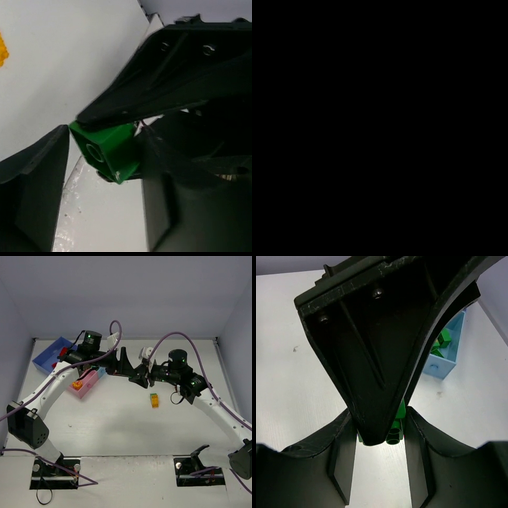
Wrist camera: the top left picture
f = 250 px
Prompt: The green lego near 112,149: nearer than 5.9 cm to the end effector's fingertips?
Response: Yes.

